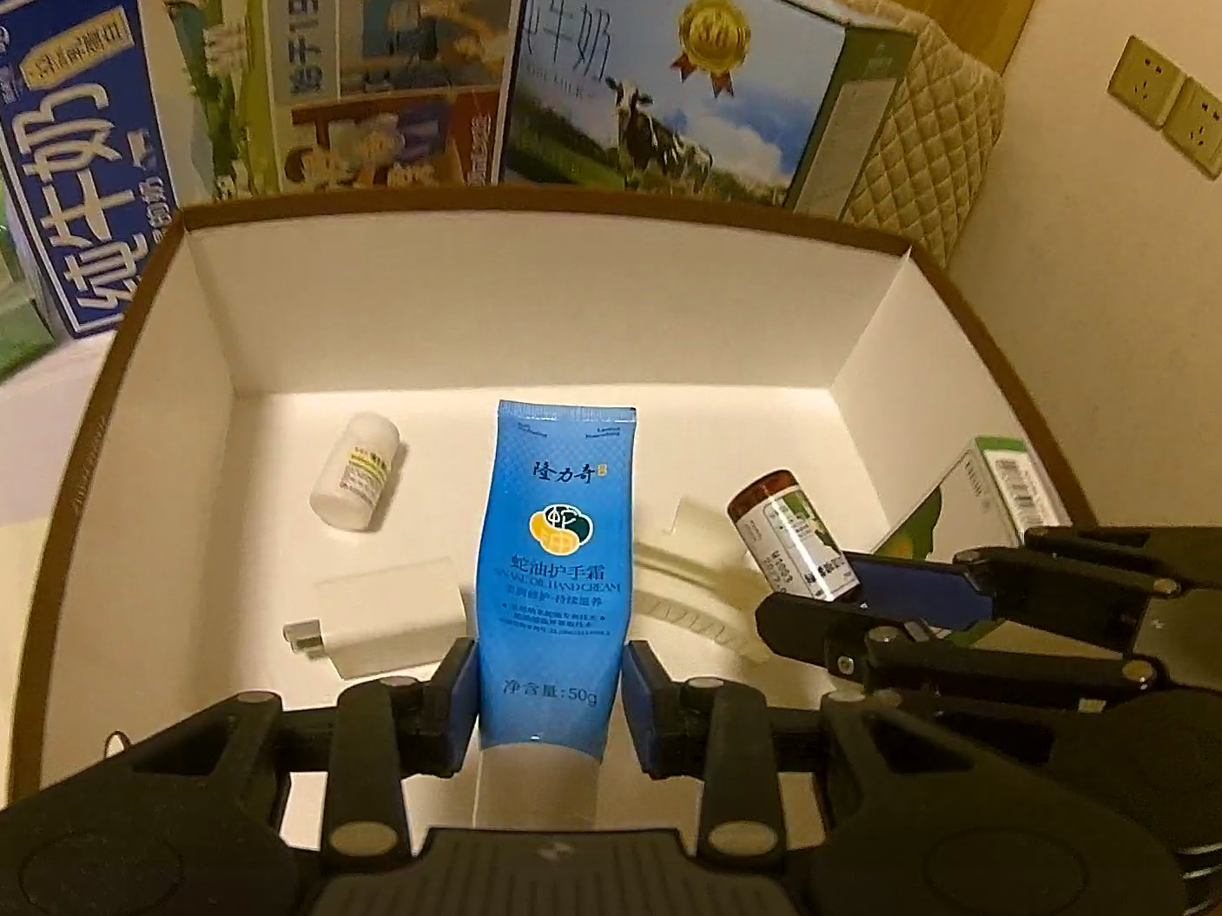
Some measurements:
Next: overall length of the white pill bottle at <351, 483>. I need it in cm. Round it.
About 5cm
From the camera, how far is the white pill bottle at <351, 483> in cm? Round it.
About 26cm
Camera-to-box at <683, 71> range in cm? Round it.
About 31cm
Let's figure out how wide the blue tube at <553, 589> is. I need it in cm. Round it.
About 4cm
